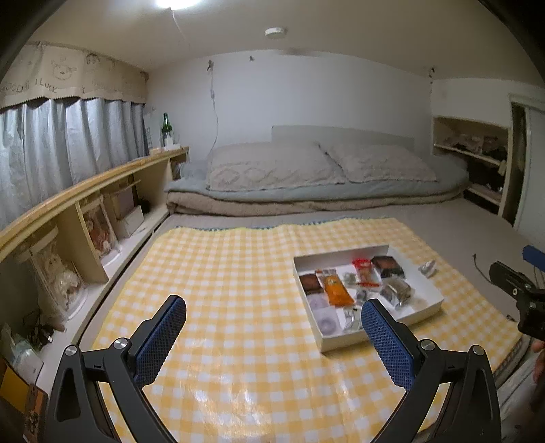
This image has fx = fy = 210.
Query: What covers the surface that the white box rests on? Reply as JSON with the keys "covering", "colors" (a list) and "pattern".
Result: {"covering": "cloth", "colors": ["yellow", "white"], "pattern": "checked"}
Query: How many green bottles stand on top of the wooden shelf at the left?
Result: one
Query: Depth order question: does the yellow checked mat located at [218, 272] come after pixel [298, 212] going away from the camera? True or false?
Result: False
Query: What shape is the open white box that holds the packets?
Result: rectangular
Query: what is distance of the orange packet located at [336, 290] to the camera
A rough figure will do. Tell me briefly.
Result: 470 millimeters, roughly.
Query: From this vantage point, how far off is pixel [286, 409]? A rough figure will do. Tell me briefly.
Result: That's 248 millimeters.
